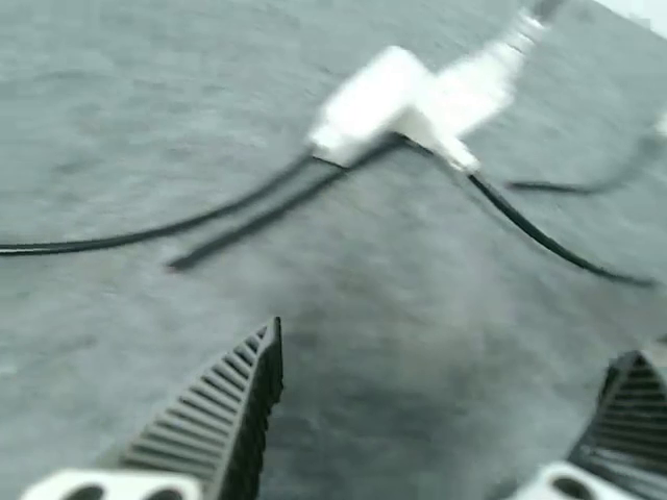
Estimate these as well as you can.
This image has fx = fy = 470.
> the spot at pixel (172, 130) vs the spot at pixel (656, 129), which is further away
the spot at pixel (656, 129)
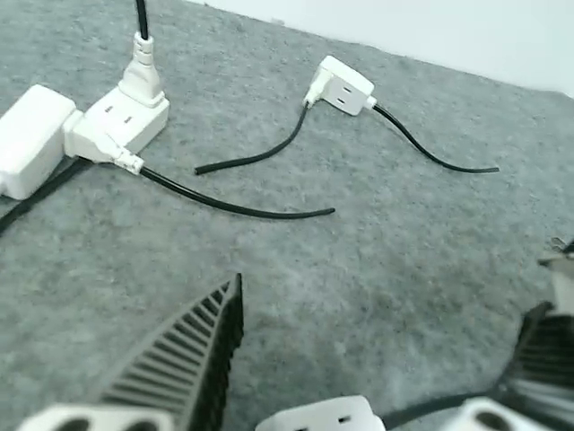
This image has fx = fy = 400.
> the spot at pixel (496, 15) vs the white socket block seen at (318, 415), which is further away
the spot at pixel (496, 15)
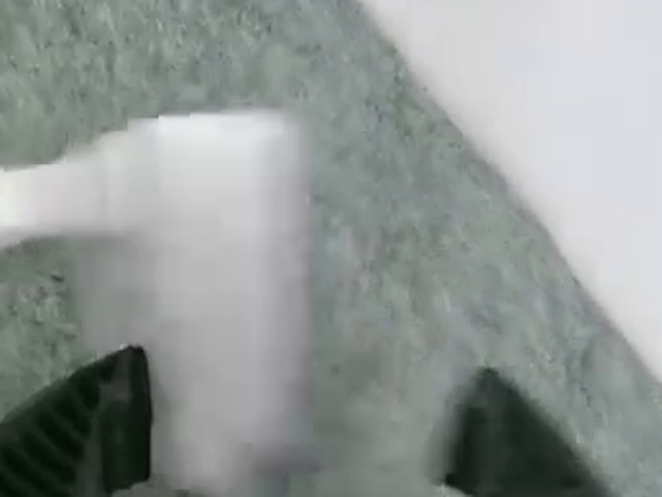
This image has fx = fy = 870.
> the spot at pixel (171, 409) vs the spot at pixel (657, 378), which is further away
the spot at pixel (657, 378)
